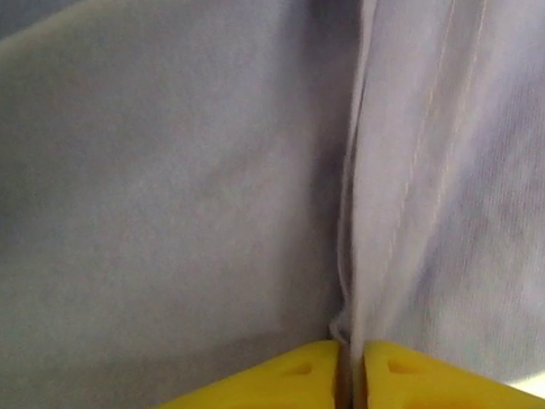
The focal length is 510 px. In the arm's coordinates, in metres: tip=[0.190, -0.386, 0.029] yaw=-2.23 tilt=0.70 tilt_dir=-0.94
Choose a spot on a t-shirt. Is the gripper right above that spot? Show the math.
T-shirt: at (156, 191)
Where the gripper would land: (333, 352)
Error right in the image ≈ -0.039 m
Error up in the image ≈ 0.034 m
Image right, in the arm's axes = (cos(yaw), sin(yaw)) = (cos(-2.23), sin(-2.23)) = (-0.612, -0.790)
Image up, in the arm's axes = (-sin(yaw), cos(yaw)) = (0.790, -0.612)
Move = error right × image right + error up × image up = -0.039 × (-0.612, -0.790) + 0.034 × (0.790, -0.612) = (0.051, 0.010) m
Goal = tip + move = (0.190, -0.386) + (0.051, 0.010) = (0.241, -0.376) m
Length of the move = √(0.051² + 0.010²) = 0.052 m
Lined up (within 0.02 m)? 0.052 ≥ 0.02, so no
